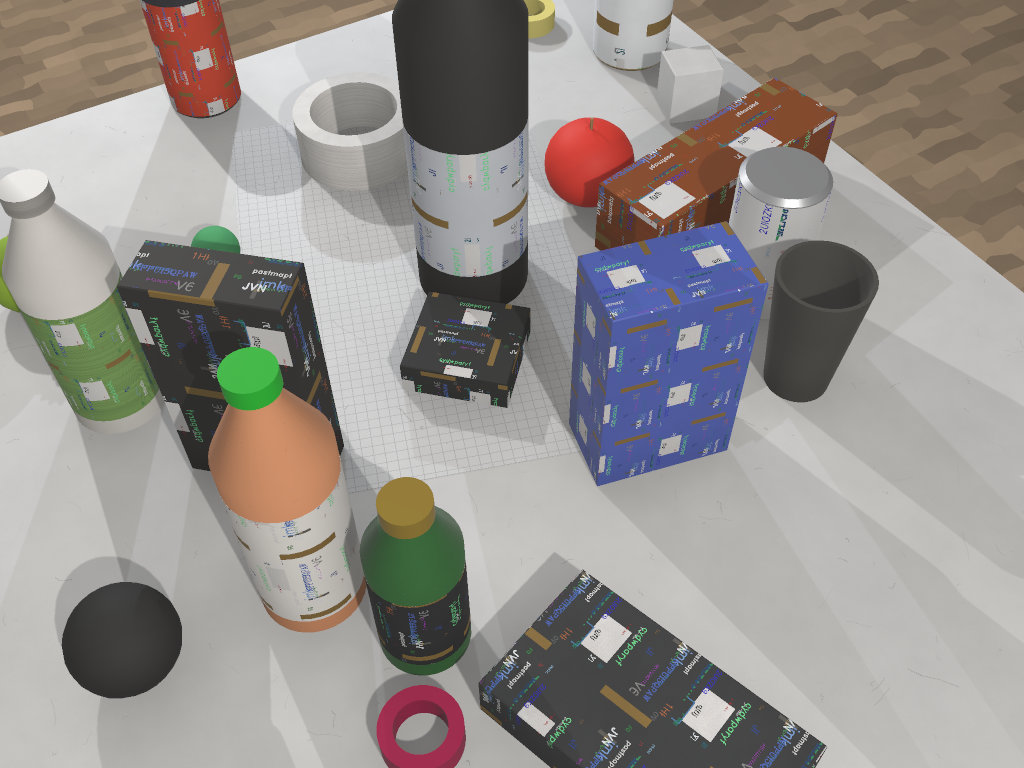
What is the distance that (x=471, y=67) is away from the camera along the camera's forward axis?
2.189 ft

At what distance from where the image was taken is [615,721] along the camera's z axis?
589mm

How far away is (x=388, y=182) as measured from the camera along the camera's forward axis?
937 mm

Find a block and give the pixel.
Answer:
(689, 84)

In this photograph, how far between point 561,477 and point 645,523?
2.62 inches

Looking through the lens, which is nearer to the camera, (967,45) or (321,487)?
(321,487)

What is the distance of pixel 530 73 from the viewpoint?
3.417ft

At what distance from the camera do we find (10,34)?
8.141ft

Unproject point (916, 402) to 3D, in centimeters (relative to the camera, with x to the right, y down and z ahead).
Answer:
(29.5, 1.3, 77.9)

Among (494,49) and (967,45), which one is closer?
(494,49)

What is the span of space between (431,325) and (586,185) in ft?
0.612

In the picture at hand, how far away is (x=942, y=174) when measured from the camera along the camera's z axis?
213.5 centimetres

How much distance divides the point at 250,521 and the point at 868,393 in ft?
1.508

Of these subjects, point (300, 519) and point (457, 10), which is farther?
point (457, 10)

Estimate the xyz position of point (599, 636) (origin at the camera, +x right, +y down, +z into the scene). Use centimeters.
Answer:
(5.1, 14.7, 62.2)

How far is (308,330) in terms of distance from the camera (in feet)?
2.115

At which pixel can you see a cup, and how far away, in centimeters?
(809, 328), 70.9 centimeters

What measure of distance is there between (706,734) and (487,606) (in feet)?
0.530

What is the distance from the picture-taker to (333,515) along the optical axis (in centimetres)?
59.3
